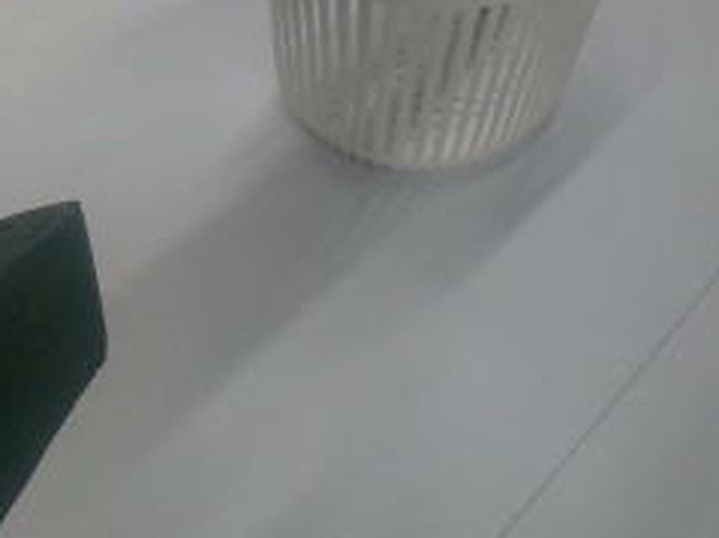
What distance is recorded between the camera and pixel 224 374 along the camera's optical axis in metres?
0.208

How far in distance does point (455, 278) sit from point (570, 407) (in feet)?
0.192

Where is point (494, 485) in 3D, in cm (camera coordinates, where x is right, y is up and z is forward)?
(4.1, -6.5, 19.4)

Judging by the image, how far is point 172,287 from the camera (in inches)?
8.77

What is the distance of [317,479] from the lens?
0.192m

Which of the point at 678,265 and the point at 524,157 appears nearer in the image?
the point at 678,265

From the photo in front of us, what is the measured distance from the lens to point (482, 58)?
19.9 centimetres

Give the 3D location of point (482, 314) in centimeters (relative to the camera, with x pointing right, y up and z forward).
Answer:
(4.3, -1.6, 22.4)

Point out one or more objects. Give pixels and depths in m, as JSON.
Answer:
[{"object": "basket", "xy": [440, 52], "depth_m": 0.192}]

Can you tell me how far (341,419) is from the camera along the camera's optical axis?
0.663ft

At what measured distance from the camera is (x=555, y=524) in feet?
0.620

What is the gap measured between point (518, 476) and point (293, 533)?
0.069m

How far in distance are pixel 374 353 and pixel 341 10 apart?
10.5 centimetres

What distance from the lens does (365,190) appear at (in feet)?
0.814

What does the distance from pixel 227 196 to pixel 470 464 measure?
12.8 cm

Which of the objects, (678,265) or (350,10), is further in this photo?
(678,265)

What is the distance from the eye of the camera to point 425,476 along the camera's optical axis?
0.194 m

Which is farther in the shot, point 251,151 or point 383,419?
point 251,151
